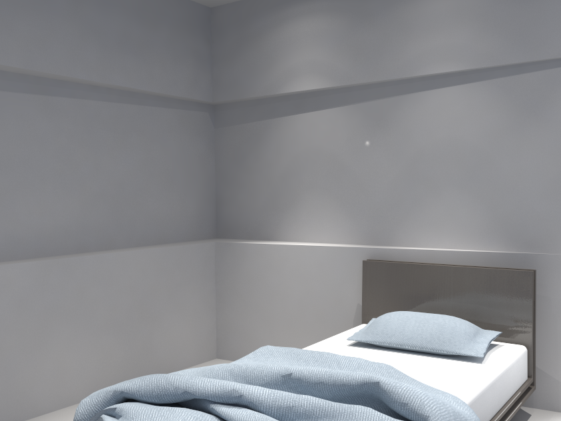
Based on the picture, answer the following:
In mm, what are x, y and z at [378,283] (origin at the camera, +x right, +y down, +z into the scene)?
(624, 466, 3802)

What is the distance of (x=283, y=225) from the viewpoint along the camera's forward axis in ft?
14.7

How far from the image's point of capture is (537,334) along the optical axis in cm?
347

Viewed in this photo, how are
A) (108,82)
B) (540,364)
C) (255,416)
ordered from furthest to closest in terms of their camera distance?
1. (108,82)
2. (540,364)
3. (255,416)

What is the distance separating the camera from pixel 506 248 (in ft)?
11.7

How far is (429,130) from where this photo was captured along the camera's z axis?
3.81 metres

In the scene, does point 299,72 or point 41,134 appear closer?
point 41,134

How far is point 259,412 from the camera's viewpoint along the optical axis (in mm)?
2091

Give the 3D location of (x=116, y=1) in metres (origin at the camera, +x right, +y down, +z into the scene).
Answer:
(-1.09, -1.38, 3.86)

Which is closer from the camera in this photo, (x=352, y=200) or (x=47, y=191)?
(x=47, y=191)

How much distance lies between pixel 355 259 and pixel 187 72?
6.20 ft

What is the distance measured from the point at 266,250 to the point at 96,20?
193cm

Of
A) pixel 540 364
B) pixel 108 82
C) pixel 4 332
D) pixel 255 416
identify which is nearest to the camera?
pixel 255 416

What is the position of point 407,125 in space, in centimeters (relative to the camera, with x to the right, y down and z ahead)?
(83, -56, 389)

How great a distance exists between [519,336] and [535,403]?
0.48 m

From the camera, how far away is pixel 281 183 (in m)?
4.48

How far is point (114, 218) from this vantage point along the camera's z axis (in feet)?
13.1

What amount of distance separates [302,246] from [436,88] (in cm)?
138

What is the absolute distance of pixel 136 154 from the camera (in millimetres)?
4163

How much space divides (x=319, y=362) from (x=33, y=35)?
2419 millimetres

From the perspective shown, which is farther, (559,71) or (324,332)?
(324,332)

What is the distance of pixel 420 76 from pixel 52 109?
2.33 metres

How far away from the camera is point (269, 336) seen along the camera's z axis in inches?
170
